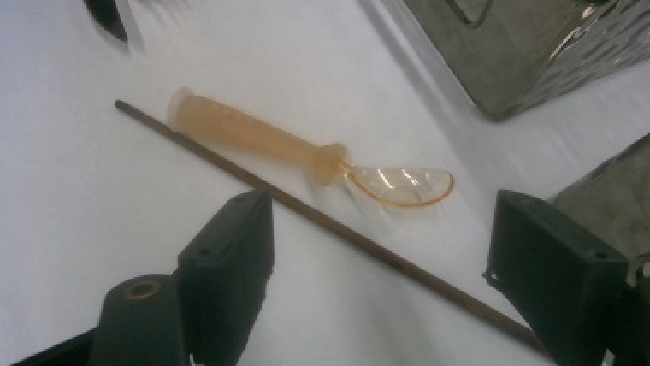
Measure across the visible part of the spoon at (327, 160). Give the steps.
True size ~ 14.0 cm
Opposite edges: (168, 110), (444, 197)
Size in the image = sqrt((444 - 168)**2 + (197 - 110)**2) = 289 px
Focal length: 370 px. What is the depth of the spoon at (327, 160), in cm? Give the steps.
Depth = focal length * true size / size in the image = 370 * 14.0 / 289 = 17.9 cm
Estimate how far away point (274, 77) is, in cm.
19.2
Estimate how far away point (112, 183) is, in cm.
16.7
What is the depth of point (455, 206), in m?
0.172
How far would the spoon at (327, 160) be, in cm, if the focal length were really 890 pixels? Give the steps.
Depth = focal length * true size / size in the image = 890 * 14.0 / 289 = 43.1 cm
